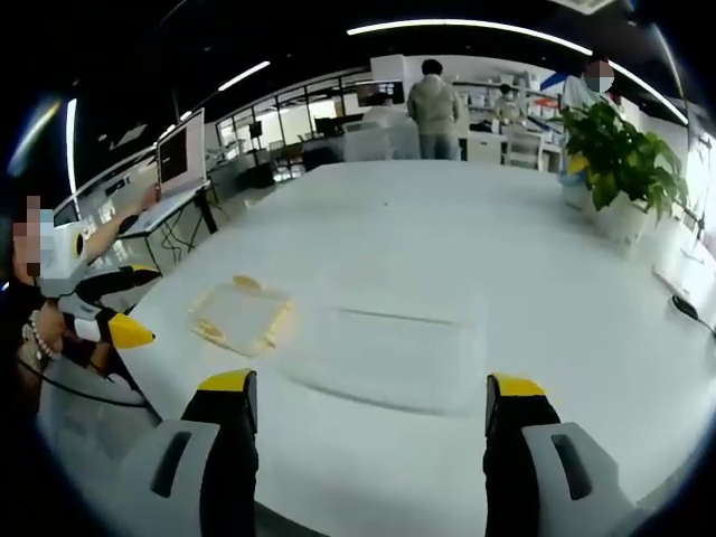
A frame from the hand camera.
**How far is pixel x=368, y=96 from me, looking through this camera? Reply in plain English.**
Relative to the camera, pixel x=368, y=96 sits at a depth of 306.6 cm.

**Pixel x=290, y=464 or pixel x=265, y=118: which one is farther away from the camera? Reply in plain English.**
Between pixel x=290, y=464 and pixel x=265, y=118, the greater distance from the camera belongs to pixel x=265, y=118.

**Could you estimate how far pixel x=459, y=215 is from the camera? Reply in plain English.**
The z-distance from the camera to pixel x=459, y=215 is 48.4 cm.

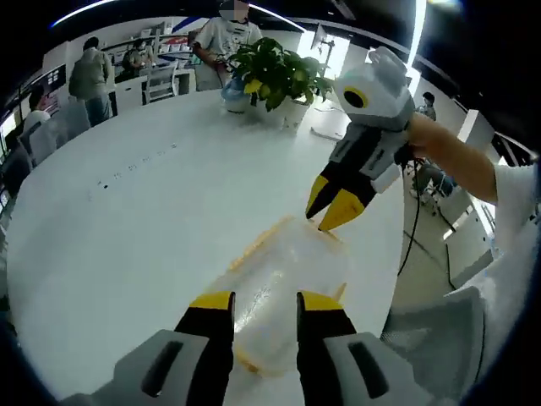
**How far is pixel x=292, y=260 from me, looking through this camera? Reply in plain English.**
Relative to the camera, pixel x=292, y=260 sits at a depth of 26.7 cm.

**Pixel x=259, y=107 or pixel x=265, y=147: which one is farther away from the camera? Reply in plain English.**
Between pixel x=259, y=107 and pixel x=265, y=147, the greater distance from the camera belongs to pixel x=259, y=107.

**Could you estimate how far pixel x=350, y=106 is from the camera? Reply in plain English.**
The z-distance from the camera to pixel x=350, y=106 is 15.2 cm.

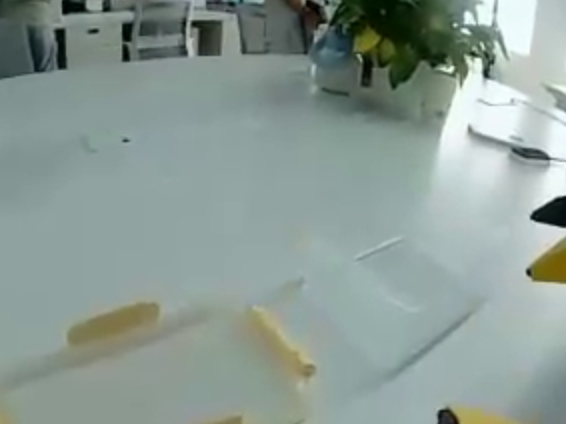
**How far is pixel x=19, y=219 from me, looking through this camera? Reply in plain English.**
Relative to the camera, pixel x=19, y=219 sits at a depth of 35.9 cm.

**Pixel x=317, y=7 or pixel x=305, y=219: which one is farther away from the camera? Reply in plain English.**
Between pixel x=317, y=7 and pixel x=305, y=219, the greater distance from the camera belongs to pixel x=317, y=7.

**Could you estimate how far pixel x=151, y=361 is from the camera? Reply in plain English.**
The z-distance from the camera to pixel x=151, y=361 is 24.8 cm.

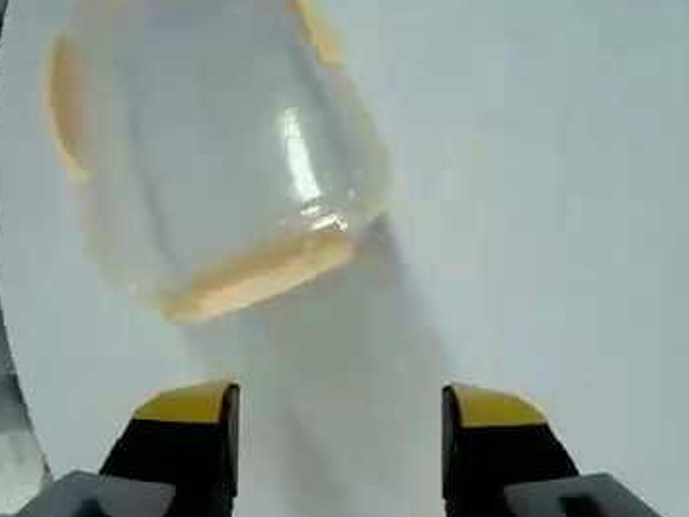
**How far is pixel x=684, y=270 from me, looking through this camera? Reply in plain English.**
Relative to the camera, pixel x=684, y=270 sits at a depth of 18.7 cm.

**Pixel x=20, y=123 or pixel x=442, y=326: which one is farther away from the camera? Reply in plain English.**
Between pixel x=20, y=123 and pixel x=442, y=326, the greater distance from the camera belongs to pixel x=20, y=123.

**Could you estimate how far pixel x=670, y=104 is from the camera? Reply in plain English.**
The z-distance from the camera to pixel x=670, y=104 is 20.3 cm.

